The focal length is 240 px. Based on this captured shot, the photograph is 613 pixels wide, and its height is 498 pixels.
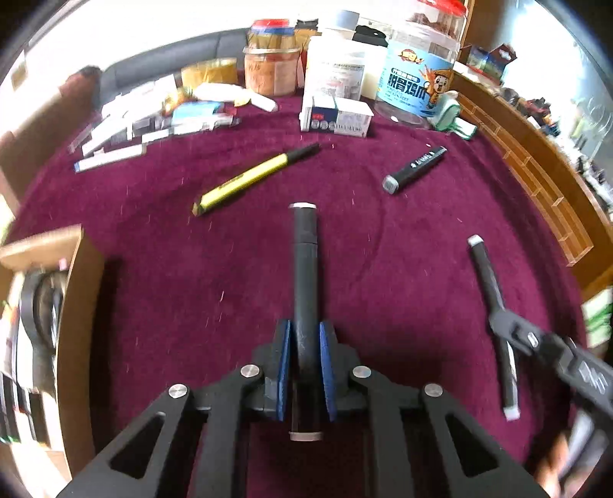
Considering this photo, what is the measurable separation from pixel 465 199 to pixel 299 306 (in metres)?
0.22

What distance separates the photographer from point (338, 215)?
0.565 feet

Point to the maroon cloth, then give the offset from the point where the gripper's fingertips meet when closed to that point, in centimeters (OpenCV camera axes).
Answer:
(192,307), offset (-6.5, -0.9, -0.3)

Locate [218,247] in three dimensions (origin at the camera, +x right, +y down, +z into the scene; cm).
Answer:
(-5.6, -1.1, 15.0)

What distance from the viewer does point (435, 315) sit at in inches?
5.35

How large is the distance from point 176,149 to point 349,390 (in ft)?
0.87

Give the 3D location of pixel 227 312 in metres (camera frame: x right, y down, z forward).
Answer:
(-0.043, 0.028, 0.129)

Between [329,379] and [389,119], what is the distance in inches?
13.40

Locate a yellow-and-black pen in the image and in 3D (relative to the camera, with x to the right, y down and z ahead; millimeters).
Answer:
(249, 180), at (-42, -67, 177)

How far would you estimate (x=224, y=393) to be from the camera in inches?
2.56

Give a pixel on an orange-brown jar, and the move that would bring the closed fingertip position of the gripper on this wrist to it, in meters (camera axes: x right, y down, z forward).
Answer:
(272, 69), offset (-0.042, -0.308, 0.114)

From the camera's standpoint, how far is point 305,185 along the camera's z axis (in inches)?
7.34

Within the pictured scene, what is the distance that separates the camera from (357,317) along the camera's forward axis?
0.13m

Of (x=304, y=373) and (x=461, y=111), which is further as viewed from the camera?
(x=461, y=111)

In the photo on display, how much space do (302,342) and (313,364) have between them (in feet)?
0.04

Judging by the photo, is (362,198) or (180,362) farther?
(362,198)

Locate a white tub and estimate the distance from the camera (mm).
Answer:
(337, 73), 231 mm

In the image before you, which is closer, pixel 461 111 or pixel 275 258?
pixel 275 258

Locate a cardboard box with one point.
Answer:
[79,307]

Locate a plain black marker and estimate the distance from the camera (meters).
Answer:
[305, 276], 0.132 meters

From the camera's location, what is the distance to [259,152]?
0.680 ft

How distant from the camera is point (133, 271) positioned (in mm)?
135

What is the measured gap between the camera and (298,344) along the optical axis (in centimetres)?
11.4
